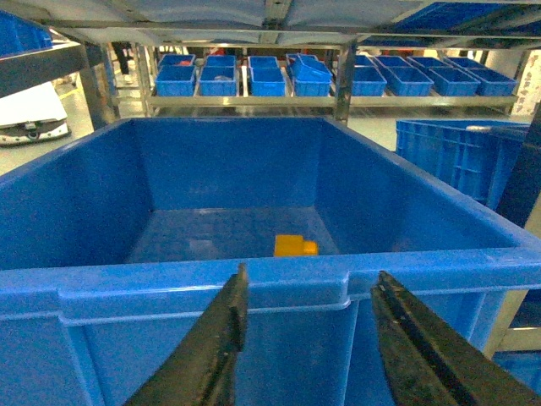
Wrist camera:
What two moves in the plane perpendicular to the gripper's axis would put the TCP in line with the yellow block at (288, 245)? 0.5 centimetres to the right, 18.2 centimetres down
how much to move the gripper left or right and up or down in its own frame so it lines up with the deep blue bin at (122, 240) 22.4 centimetres to the left, 20.9 centimetres down
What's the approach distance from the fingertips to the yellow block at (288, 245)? 26.5 centimetres
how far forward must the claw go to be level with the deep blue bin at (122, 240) 31.5 centimetres
